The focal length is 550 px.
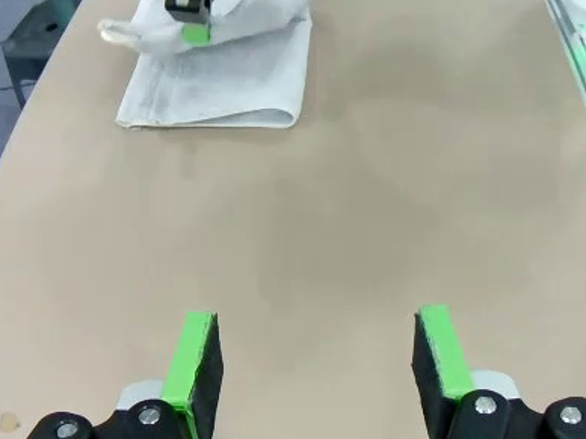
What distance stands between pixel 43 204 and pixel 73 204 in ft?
0.105

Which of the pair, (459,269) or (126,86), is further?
(126,86)

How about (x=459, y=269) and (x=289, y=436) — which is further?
(x=459, y=269)

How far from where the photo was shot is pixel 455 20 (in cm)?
58.3

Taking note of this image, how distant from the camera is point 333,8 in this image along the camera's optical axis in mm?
601

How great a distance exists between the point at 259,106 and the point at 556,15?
59.5cm

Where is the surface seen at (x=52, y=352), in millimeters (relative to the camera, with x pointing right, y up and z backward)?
(-190, -106, -397)

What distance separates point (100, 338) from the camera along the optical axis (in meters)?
0.403

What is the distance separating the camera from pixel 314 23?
58.9 centimetres

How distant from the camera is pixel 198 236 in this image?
448 mm

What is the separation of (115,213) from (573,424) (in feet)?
1.413

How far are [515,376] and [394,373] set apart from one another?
90 mm

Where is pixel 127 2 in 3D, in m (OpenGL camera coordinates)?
(-0.212, 0.273, -0.637)

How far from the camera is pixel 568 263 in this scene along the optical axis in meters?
0.413

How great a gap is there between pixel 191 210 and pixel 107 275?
0.293 feet

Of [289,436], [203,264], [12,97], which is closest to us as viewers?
[289,436]

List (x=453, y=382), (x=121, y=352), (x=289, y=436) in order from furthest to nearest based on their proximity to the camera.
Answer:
(x=121, y=352), (x=289, y=436), (x=453, y=382)

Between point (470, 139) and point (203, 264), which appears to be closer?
point (203, 264)

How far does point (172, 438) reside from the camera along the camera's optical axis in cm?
9.6

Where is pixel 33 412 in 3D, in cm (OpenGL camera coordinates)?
(-19.9, -14.9, -37.1)

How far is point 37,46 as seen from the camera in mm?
1333

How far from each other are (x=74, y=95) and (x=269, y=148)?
23.2 cm

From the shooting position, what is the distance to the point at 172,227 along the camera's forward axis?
1.489 feet
